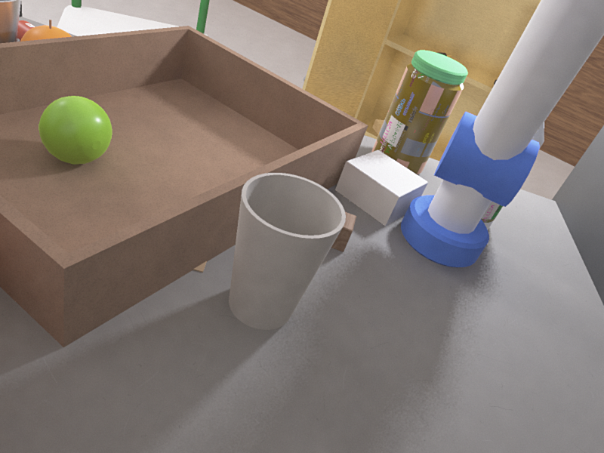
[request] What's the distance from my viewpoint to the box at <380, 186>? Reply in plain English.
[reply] The box at <380, 186> sits about 22.4 in away.
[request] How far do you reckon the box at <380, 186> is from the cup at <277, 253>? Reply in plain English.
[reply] Close to 9.9 in.
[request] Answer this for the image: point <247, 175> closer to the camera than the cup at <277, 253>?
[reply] no
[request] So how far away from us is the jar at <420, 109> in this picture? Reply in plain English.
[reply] About 24.8 in.
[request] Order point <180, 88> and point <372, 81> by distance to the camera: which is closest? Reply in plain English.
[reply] Point <180, 88> sits closer.
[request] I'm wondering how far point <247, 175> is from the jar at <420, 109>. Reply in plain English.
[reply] 11.4 in
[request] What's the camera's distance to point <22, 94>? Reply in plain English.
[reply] About 21.5 in from the camera.
